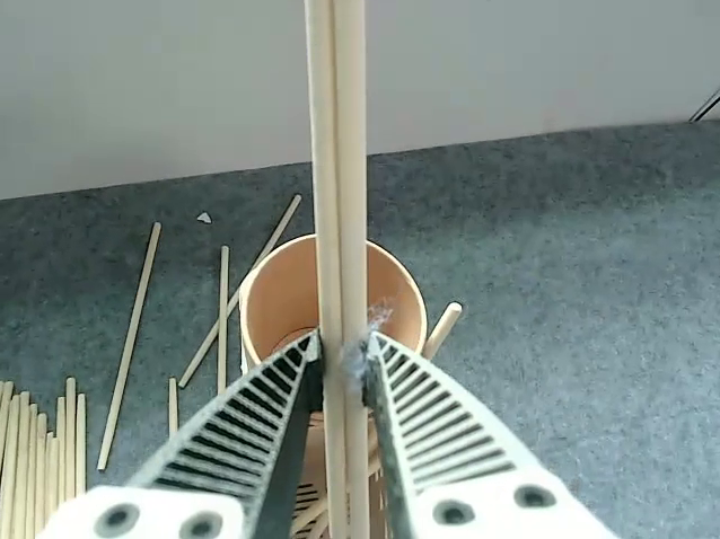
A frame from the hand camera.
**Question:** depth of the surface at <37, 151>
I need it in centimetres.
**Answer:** 38.5

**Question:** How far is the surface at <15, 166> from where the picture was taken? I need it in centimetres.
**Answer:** 39.0

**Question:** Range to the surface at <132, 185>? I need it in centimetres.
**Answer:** 43.9

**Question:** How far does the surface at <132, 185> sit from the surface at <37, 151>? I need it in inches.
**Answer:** 2.9

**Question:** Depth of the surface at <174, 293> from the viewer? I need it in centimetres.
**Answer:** 39.5

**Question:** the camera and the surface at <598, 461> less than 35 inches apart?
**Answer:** Yes

